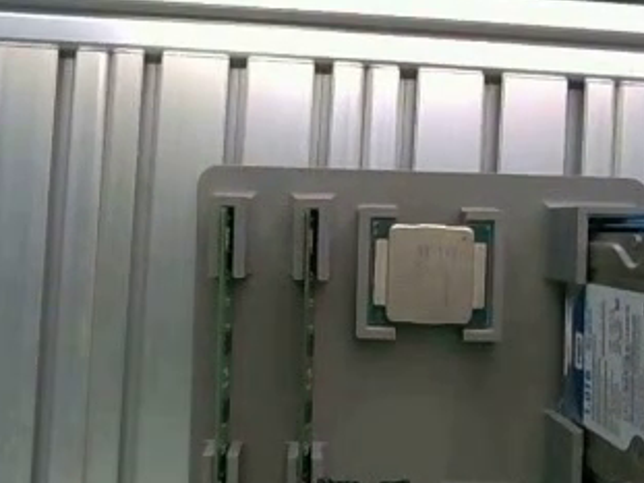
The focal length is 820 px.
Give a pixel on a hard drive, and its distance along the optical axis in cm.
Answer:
(642,376), 28.7 cm

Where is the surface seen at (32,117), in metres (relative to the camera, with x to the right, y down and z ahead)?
(-0.134, -0.058, 0.376)

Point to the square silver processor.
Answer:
(427, 270)

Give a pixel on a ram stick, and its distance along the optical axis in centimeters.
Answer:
(307, 355), 36.5 centimeters

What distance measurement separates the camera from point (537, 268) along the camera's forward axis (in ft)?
1.227

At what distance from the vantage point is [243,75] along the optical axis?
383 mm

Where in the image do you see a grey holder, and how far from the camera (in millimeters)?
(493, 399), 374 millimeters

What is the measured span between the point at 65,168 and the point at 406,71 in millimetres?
167

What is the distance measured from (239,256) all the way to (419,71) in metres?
0.122

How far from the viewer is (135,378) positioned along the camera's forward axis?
1.238 feet

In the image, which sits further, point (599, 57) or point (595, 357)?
point (599, 57)

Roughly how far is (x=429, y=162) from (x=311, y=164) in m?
0.055

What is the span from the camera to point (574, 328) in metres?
0.353

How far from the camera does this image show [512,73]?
381 millimetres

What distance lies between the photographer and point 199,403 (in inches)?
14.68

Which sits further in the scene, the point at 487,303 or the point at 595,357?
the point at 487,303

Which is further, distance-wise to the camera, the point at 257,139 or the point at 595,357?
the point at 257,139

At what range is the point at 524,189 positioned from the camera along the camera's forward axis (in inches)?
14.75

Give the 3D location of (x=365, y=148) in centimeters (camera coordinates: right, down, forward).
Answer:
(2.0, -4.4, 38.0)

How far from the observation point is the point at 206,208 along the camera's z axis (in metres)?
0.371

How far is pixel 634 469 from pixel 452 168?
15.2cm
